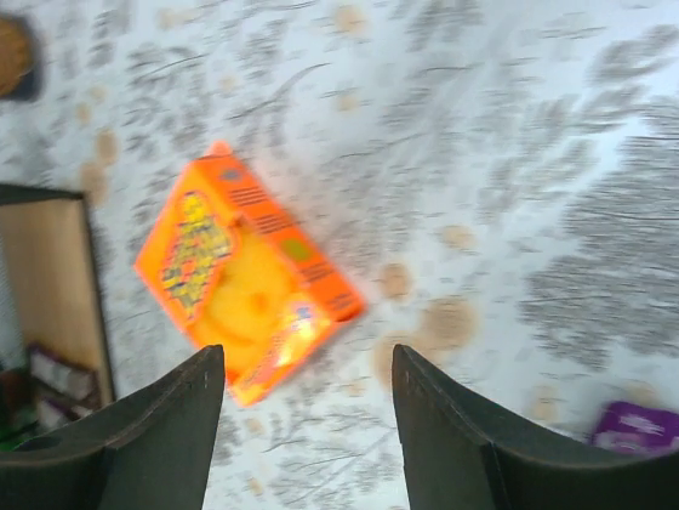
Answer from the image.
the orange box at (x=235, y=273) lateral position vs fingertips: 1.8 inches left
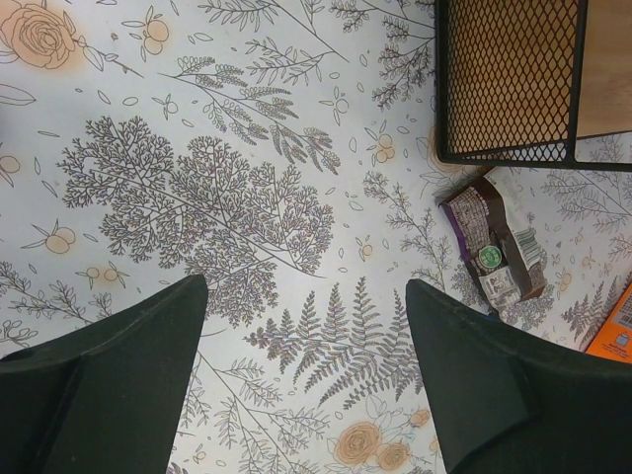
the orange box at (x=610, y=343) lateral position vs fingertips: 11.1 inches right
